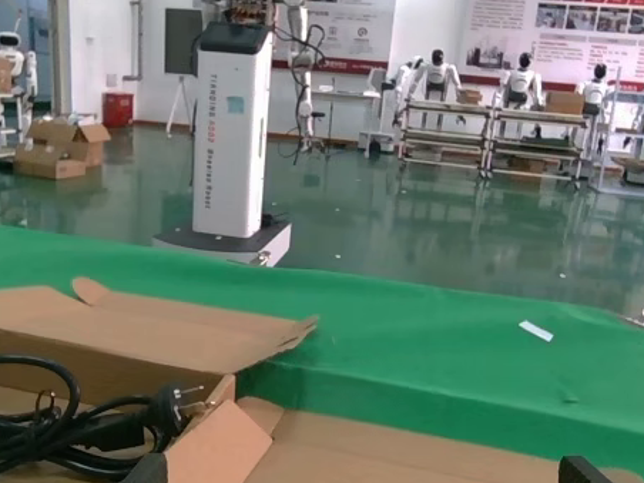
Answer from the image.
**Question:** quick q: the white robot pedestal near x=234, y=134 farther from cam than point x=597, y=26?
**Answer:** No.

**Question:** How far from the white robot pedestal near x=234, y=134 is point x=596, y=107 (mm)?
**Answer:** 4857 mm.

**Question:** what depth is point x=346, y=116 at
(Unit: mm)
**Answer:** 6519 mm.

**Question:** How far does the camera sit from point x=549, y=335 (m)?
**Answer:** 0.643 m.

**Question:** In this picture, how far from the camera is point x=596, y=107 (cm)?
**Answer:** 591.3 cm.

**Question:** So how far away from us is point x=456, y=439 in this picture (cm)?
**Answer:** 46.0 cm.

